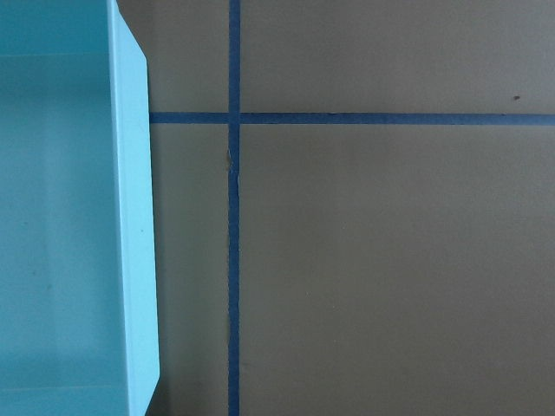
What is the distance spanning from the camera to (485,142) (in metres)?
0.37

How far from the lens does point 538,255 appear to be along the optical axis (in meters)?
0.38

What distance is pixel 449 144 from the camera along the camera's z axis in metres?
0.37

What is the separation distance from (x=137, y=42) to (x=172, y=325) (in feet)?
0.86

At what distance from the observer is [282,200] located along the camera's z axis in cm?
37.1

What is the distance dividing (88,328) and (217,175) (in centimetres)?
18.3

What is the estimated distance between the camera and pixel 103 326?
367 millimetres

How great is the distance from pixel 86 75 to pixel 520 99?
15.71 inches

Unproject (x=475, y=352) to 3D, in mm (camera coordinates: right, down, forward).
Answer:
(187, 138, 380)

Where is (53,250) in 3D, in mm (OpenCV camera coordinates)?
(-205, 40, 364)

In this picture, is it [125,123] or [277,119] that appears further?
[277,119]

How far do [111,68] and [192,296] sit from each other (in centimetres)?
20.9

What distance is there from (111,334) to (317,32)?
33.5 cm

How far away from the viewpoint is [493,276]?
14.87 inches

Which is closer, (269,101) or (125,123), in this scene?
(125,123)

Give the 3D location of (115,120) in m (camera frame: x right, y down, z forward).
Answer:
(-0.105, -0.055, 0.259)

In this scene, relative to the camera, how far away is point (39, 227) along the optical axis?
363mm

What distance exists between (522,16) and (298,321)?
35.2 centimetres

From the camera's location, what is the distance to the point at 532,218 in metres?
0.38

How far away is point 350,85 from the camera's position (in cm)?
36.9
